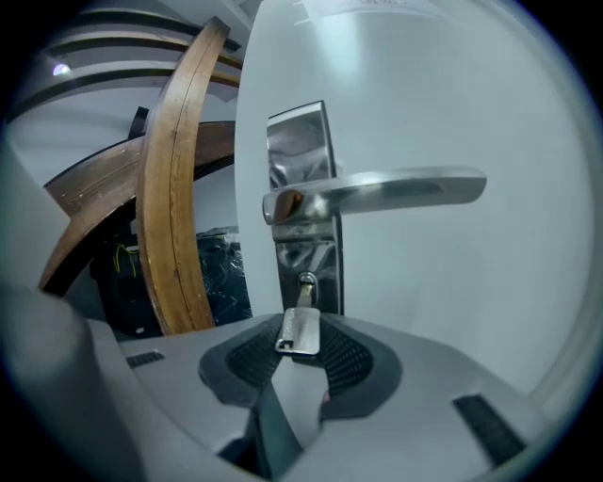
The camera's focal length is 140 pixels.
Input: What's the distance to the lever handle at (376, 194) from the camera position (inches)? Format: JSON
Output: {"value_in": 2.3}
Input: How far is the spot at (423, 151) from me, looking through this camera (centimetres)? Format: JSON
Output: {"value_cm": 9.0}
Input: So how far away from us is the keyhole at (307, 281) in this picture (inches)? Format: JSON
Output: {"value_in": 5.3}
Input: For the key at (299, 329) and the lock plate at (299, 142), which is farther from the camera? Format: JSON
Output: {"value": "lock plate"}
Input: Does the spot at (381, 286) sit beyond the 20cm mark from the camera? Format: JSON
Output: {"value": false}
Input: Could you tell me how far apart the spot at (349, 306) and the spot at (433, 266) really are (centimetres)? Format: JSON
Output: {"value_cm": 8.8}
